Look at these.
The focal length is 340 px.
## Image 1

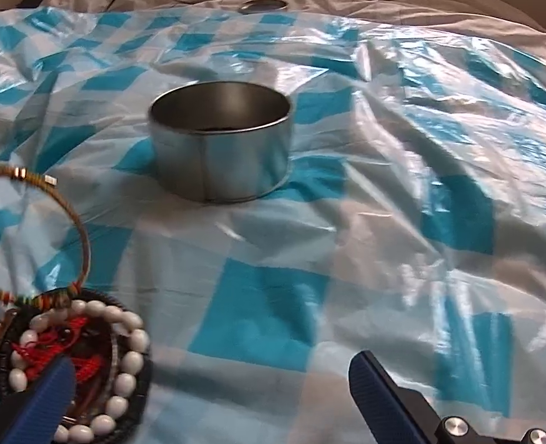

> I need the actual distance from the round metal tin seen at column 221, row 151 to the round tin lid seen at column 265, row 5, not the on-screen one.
approx 0.605 m
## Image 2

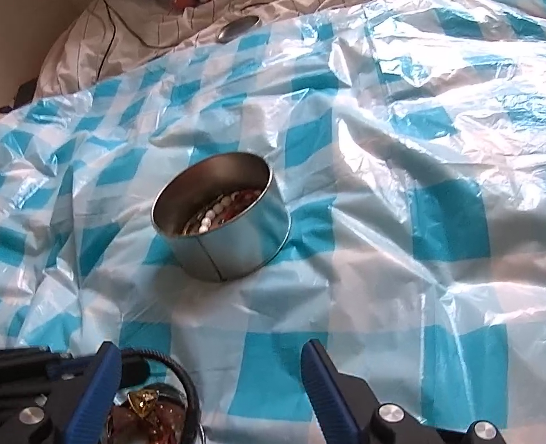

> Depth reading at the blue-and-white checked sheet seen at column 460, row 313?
0.169 m from the camera.
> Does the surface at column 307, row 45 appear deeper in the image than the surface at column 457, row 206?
yes
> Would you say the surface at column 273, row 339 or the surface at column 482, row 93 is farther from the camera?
The farther one is the surface at column 482, row 93.
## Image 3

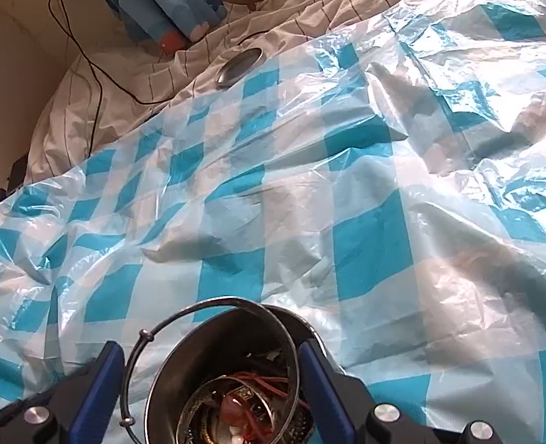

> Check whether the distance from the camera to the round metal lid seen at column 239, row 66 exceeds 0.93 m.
no
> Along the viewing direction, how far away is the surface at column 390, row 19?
It's 0.388 m away.
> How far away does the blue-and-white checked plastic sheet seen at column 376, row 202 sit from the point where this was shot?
Around 0.215 m.
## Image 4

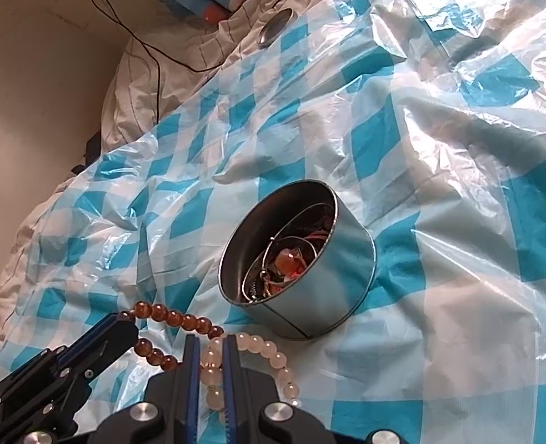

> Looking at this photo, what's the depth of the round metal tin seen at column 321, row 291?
It's 0.187 m away.
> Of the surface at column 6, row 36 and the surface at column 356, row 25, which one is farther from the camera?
The surface at column 6, row 36.
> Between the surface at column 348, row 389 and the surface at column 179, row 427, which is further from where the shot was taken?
It would be the surface at column 348, row 389.
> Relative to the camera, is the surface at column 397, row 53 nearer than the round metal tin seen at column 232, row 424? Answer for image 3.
no
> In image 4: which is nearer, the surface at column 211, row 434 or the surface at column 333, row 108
The surface at column 211, row 434 is closer to the camera.
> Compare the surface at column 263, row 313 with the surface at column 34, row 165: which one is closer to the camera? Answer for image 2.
The surface at column 263, row 313 is the nearer one.
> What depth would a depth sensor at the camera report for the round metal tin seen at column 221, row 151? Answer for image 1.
0.193 m, roughly.
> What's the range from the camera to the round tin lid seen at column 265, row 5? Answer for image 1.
0.625 m or so.
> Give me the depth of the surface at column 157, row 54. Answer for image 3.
Close to 0.722 m.
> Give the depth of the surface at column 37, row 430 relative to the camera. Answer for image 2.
Approximately 0.054 m.
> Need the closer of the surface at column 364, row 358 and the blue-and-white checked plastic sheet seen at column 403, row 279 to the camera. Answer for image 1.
The surface at column 364, row 358 is closer to the camera.
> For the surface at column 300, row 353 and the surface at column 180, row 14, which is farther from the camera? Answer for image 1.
Looks like the surface at column 180, row 14.
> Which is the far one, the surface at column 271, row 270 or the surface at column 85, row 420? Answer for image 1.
The surface at column 271, row 270 is deeper.
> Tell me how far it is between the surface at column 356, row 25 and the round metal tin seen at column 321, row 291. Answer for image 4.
Looks like 0.357 m.
